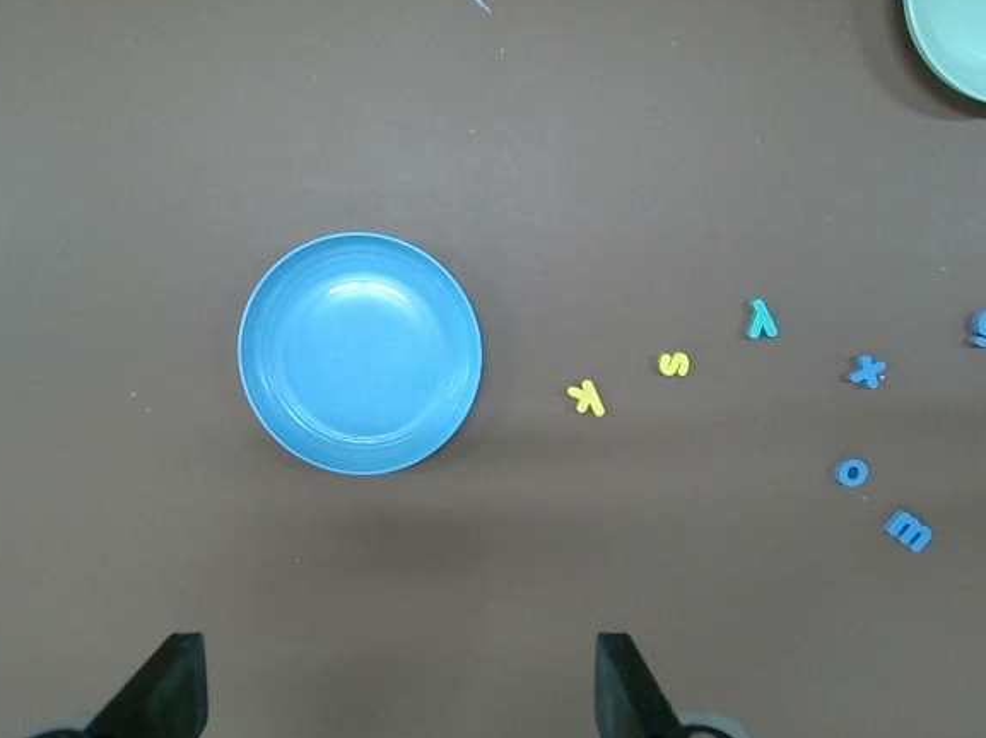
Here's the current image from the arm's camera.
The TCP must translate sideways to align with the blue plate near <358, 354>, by 0.062 metres left.
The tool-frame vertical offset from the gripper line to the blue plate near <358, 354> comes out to 0.063 metres up.
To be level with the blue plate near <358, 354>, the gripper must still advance 0.396 metres.
